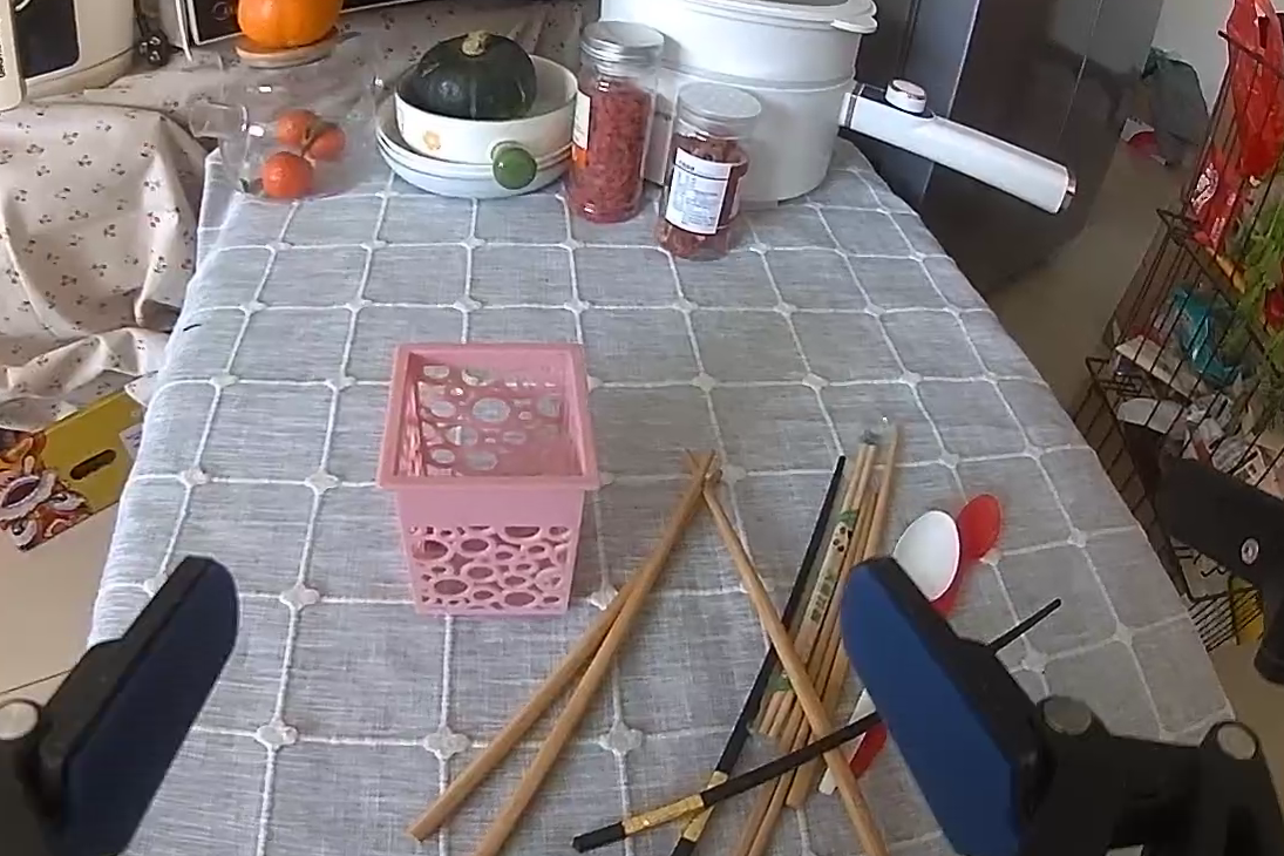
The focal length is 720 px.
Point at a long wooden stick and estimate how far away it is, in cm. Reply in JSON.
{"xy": [511, 812], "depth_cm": 24.0}
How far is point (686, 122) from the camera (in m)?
0.457
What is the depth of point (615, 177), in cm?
52.5
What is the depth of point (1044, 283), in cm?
107.7
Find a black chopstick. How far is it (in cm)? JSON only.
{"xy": [753, 700], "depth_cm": 27.6}
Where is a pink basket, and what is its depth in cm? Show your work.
Pixel: (486, 456)
Edge pixels: (487, 345), (487, 612)
Size in pixels = 612 - 345 = 267 px
True size ≈ 11.6 cm
Distance = focal length × true size / size in pixels = 720 × 11.6 / 267 = 31.3 cm
